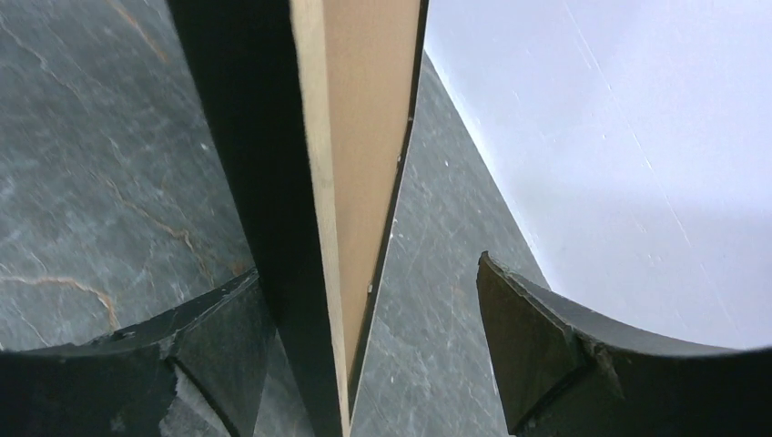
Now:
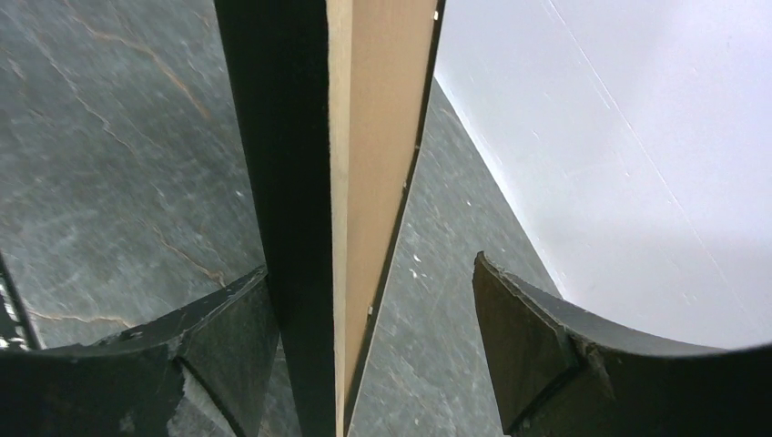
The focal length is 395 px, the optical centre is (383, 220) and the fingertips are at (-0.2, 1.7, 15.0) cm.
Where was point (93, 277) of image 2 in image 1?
[38, 235]
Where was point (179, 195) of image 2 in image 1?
[136, 146]
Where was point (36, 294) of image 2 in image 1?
out of view
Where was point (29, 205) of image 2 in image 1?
out of view
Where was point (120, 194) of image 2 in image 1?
[65, 143]
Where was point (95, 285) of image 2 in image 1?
[40, 244]
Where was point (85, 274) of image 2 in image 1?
[27, 232]
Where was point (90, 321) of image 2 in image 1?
[36, 283]
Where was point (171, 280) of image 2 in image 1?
[130, 239]
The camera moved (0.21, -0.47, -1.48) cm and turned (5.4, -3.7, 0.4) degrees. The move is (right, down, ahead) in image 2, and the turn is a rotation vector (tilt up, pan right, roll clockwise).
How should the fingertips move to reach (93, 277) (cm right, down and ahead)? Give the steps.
Match in image 1: (38, 235)
Lens distortion: small
Without the rotation = (38, 235) rotated by (-5.4, 3.7, -0.4) degrees = (78, 273)
Shift in x = 78 - 93 = -15 px
Pixels from centre = 78 - 383 = -305 px
Depth = (focal length * move right - pixels from centre * move ahead) / shift = (395 * 0.21 - (-305) * (-1.48)) / (-15) = (82.95 - 451.4) / (-15) = -368.45 / (-15) = 24.6 cm
Right of the camera: about -18.4 cm
Down from the camera: about 3.6 cm
From the fingertips = (right, down, depth) - fingertips = (-18.4, 3.6, 24.6) - (-0.2, 1.7, 15.0) = (-18.2, 1.9, 9.6) cm
Between the fingers? no
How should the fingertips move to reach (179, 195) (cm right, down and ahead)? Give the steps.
Match in image 1: (136, 146)
Lens distortion: small
Without the rotation = (136, 146) rotated by (-5.4, 3.7, -0.4) degrees = (173, 188)
Shift in y = 188 - 195 = -7 px, too small to triangulate
Depth: about 31.1 cm
Right of the camera = (x - centre x) * depth / focal length = (179 - 383) * 31.1 / 395 = -16.1 cm
Down from the camera = (y - centre y) * depth / focal length = (195 - 220) * 31.1 / 395 = -2.0 cm
From the fingertips = (right, down, depth) - fingertips = (-16.1, -2.0, 31.1) - (-0.2, 1.7, 15.0) = (-15.9, -3.7, 16.1) cm
Between the fingers? no
